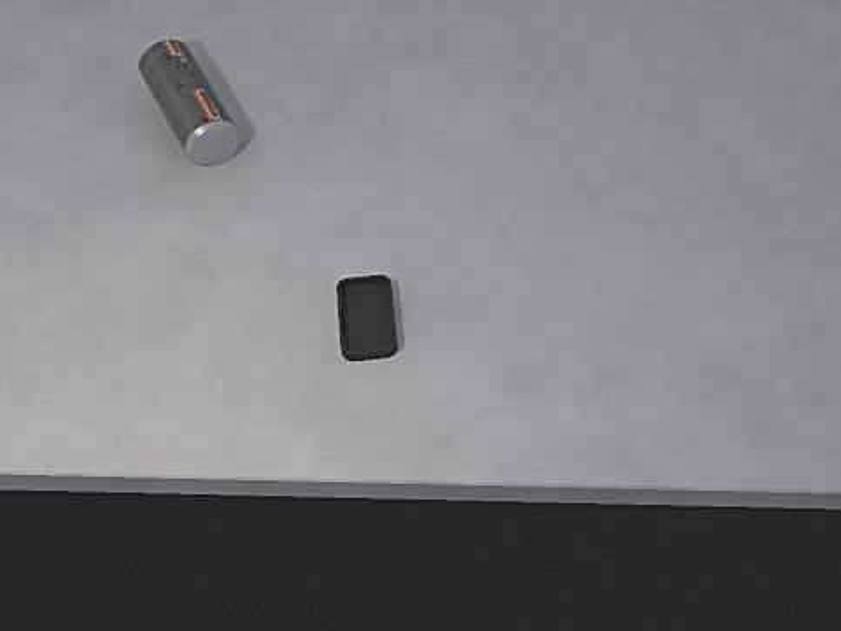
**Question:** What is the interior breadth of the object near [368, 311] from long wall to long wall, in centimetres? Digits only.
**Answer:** 4.1

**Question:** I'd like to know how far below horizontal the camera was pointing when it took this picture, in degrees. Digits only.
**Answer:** 54

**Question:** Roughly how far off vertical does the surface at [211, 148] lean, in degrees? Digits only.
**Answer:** 0

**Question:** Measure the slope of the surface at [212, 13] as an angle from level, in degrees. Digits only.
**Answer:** 0

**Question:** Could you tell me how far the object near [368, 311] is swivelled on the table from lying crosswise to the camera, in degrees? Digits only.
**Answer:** 85

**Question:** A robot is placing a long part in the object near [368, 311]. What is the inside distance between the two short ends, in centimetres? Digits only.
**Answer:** 7.4

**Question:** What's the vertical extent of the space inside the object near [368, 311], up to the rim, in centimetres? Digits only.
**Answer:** 0.8

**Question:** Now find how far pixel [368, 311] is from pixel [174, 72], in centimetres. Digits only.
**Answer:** 31.2

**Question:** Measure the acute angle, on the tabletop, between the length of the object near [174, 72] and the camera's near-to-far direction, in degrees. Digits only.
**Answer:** 23

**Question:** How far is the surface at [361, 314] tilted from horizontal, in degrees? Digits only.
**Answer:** 0

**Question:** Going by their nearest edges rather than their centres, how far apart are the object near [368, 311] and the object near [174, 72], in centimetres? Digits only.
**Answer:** 18.7

